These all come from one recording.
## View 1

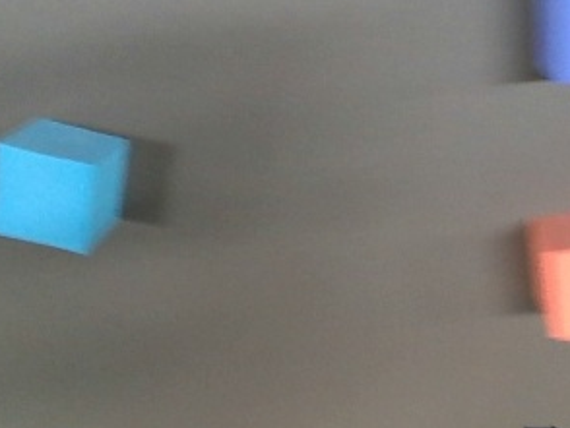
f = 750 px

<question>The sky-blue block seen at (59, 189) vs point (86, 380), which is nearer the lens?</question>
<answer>The sky-blue block seen at (59, 189).</answer>
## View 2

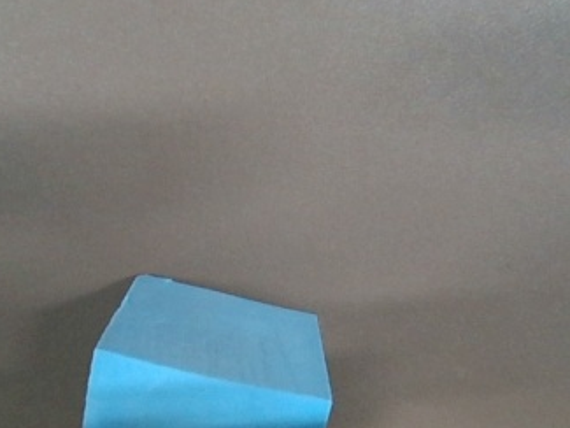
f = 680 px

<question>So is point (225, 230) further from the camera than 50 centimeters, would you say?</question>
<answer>No.</answer>
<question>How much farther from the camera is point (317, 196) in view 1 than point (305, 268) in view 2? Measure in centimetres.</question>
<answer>28.6 centimeters.</answer>
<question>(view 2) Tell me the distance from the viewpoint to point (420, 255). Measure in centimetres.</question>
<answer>22.2 centimeters.</answer>
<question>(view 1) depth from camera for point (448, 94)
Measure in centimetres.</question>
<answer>47.0 centimeters.</answer>
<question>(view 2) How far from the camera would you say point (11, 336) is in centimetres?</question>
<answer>22.2 centimeters.</answer>
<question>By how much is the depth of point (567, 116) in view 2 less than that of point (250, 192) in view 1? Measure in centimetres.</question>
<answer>30.2 centimeters.</answer>
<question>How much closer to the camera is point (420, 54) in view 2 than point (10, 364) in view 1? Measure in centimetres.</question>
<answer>38.7 centimeters.</answer>
